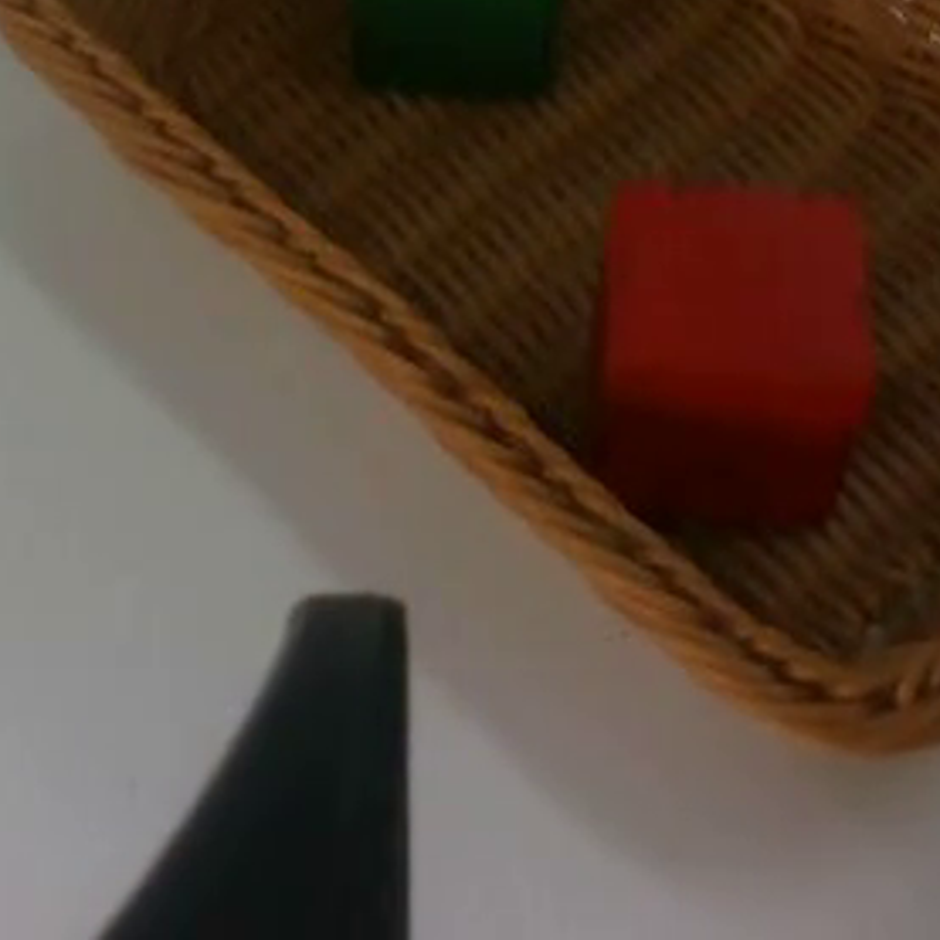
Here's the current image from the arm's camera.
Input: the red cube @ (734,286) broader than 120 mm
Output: no
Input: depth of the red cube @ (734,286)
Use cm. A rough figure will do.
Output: 41 cm.
